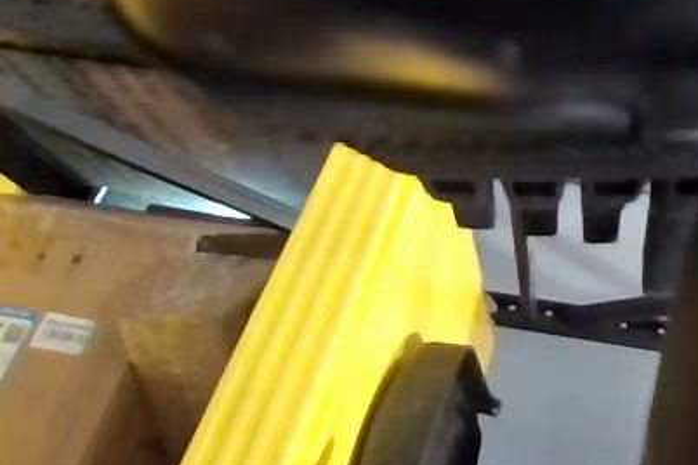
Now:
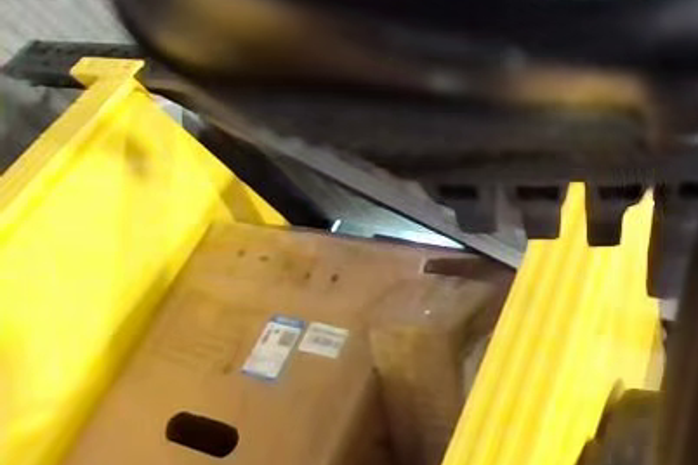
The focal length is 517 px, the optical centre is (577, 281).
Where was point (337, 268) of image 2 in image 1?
[81, 247]
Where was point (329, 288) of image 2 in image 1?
[69, 272]
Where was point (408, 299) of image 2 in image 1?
[171, 282]
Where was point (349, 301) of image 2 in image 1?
[95, 286]
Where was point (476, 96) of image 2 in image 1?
on the gripper
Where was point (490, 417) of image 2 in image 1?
[244, 410]
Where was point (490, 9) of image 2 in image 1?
on the gripper
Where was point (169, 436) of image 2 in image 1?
out of view
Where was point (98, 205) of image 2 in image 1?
out of view
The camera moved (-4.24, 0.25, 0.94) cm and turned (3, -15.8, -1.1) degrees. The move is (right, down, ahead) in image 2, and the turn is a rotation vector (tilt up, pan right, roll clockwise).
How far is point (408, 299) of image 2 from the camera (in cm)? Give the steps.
Match in image 1: (171, 282)
Lens distortion: small
Corrected for the turn = (171, 282) rotated by (-3, 15.8, 1.1) degrees = (364, 302)
Disparity in x = 364 - 408 = -44 px
Pixels from centre = 364 - 577 = -213 px
Depth = (focal length * move right - pixels from centre * move ahead) / disparity = (517 * (-4.24) - (-213) * 0.94) / (-44) = (-2192.08 - (-200.22)) / (-44) = -1991.86 / (-44) = 45.3 cm
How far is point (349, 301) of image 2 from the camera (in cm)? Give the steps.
Match in image 1: (95, 286)
Lens distortion: small
Corrected for the turn = (95, 286) rotated by (-3, 15.8, 1.1) degrees = (311, 304)
Disparity in x = 311 - 349 = -38 px
Pixels from centre = 311 - 577 = -266 px
Depth = (focal length * move right - pixels from centre * move ahead) / disparity = (517 * (-4.24) - (-266) * 0.94) / (-38) = (-2192.08 - (-250.04)) / (-38) = -1942.04 / (-38) = 51.1 cm
